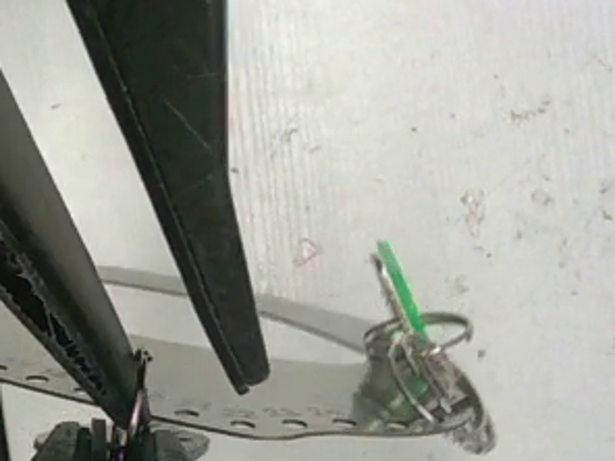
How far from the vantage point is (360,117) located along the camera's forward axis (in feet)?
1.405

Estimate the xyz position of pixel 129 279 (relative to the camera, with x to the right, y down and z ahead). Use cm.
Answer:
(-8.0, 2.2, 40.2)

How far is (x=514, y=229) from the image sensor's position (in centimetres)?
44.3

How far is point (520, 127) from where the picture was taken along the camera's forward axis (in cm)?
44.5

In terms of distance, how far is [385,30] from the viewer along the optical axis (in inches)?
17.00

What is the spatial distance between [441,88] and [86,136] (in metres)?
0.163

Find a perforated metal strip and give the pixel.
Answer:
(296, 414)

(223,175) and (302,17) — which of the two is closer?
(223,175)

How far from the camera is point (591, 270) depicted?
0.451 meters

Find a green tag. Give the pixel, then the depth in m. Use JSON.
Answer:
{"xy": [395, 281], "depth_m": 0.428}

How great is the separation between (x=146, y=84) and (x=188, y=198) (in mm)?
17

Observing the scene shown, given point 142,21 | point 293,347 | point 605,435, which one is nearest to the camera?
point 142,21

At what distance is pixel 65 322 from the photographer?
0.116 metres

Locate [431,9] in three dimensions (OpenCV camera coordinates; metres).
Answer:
(0.053, -0.098, 0.437)

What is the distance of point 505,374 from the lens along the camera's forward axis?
44.1 centimetres

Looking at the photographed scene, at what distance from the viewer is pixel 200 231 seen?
115 mm

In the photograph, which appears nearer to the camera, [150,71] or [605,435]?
[150,71]

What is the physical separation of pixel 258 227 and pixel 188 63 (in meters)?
0.316

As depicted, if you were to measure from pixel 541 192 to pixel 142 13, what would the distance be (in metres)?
0.372
